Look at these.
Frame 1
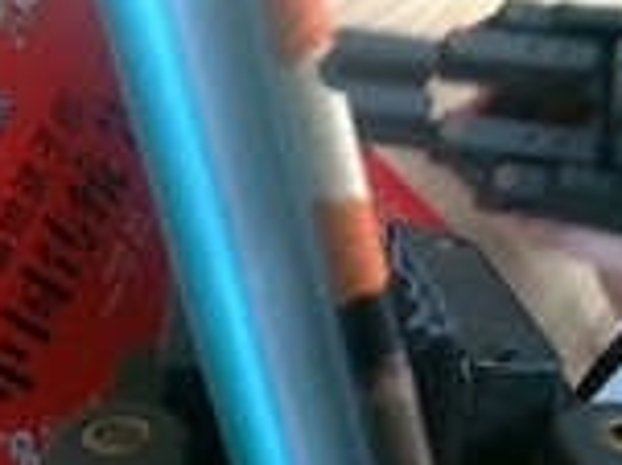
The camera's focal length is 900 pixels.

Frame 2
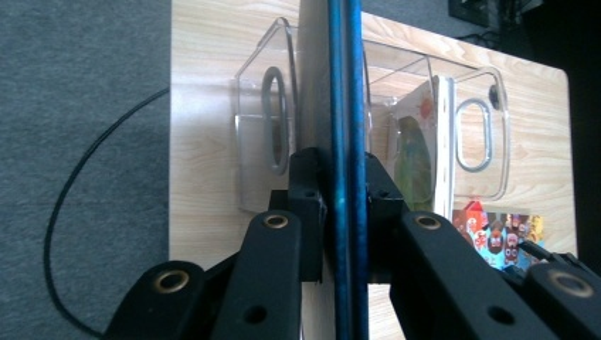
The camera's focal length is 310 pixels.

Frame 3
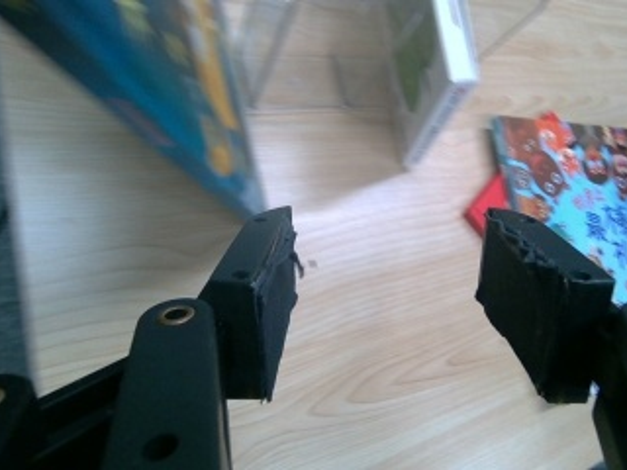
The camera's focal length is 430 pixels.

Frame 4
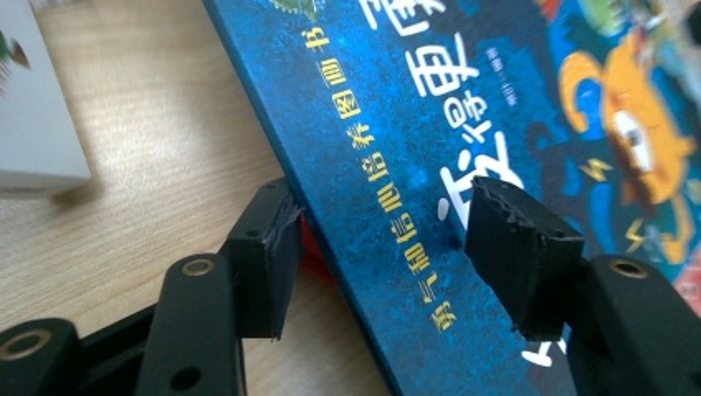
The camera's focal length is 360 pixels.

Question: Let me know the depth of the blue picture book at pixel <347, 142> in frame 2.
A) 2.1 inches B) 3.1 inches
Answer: B

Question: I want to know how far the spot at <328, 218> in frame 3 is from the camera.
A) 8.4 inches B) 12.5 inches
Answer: B

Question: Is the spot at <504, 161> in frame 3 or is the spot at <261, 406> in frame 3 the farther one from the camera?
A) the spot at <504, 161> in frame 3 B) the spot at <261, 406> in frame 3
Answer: A

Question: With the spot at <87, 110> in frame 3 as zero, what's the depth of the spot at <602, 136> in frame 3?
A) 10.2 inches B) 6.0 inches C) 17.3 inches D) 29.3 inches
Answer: B

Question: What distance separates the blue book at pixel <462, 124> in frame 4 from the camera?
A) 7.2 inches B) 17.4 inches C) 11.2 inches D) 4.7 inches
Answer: D

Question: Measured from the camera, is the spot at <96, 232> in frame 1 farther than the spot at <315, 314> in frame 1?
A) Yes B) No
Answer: A

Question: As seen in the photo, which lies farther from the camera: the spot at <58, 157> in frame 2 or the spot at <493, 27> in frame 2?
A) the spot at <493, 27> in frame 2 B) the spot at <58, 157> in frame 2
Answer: A

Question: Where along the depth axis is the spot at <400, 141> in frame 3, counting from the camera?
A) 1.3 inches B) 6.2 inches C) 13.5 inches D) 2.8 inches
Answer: C

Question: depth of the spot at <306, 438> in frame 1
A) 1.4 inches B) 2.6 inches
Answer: B

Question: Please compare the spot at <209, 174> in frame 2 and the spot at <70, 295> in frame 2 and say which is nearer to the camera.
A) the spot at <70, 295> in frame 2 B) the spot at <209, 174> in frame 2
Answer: B

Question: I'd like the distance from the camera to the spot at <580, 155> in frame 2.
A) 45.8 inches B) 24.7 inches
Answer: A

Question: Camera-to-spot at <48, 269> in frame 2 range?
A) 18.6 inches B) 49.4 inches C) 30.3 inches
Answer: C

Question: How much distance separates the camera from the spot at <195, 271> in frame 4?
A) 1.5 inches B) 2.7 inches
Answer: B

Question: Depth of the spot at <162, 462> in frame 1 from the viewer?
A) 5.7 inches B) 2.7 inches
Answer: B

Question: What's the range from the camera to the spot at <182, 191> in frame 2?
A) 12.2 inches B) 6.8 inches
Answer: A

